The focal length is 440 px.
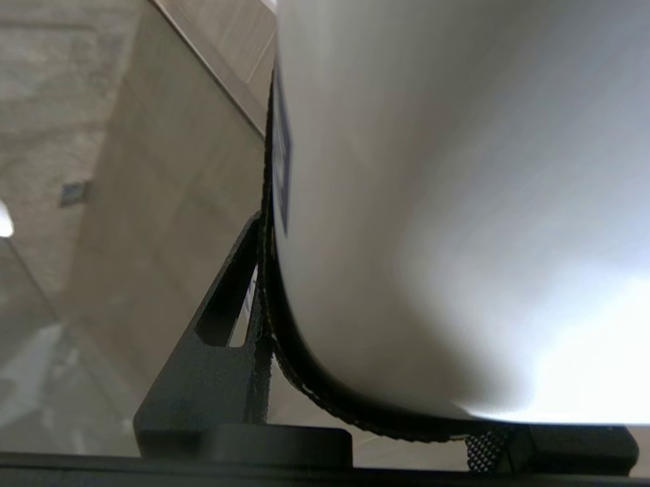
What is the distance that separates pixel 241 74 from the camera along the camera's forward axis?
2.374 feet

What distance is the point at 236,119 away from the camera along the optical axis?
0.73m

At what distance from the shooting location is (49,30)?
0.71m

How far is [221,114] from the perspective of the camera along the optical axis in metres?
0.74

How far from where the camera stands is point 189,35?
72.0 centimetres

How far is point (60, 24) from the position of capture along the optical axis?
70.9 cm
